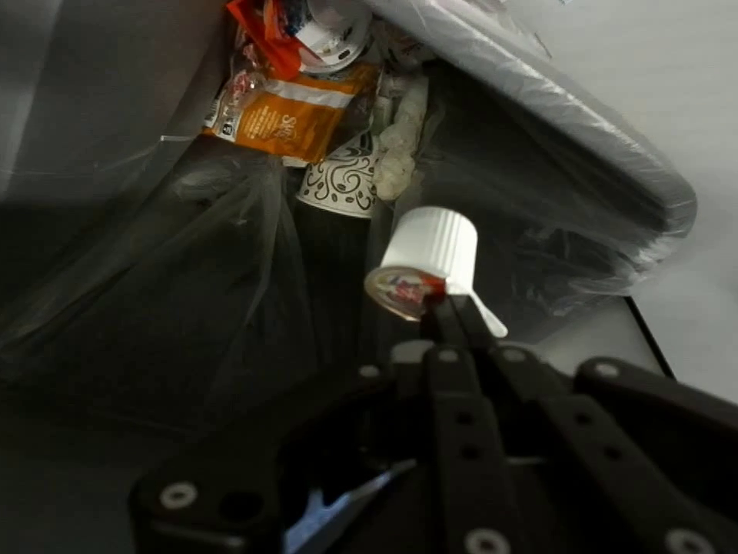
What's the distance to the patterned paper cup at (339,183) from the camera position?
A) 53.3 cm B) 27.2 cm C) 104.4 cm
A
whether pixel (609,263) is farther from the viewer than the orange wrapper at (289,122)
A) No B) Yes
A
Tell me which of pixel (572,198) and pixel (556,381) sits nearer to the lens.
A) pixel (556,381) B) pixel (572,198)
A
For my depth test, please say which of pixel (101,45) and pixel (392,342) is the farther object.
A) pixel (392,342) B) pixel (101,45)
A
Quick sanity check: pixel (347,93) more than 20 cm out from the camera?
A) No B) Yes
B
Can you tell how far pixel (149,209) is from the camera?
A) 72.6 cm B) 47.0 cm
B
